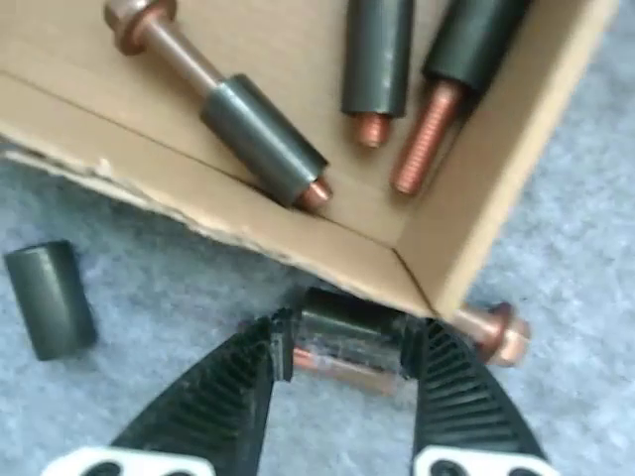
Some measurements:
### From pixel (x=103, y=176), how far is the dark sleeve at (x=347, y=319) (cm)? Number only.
7.3

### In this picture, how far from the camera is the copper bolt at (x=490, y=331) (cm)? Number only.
12.9

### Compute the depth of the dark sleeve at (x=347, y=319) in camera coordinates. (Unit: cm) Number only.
12.9

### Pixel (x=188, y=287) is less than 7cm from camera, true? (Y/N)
N

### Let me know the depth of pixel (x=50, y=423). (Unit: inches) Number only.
6.2

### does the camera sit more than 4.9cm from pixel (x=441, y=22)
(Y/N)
Y

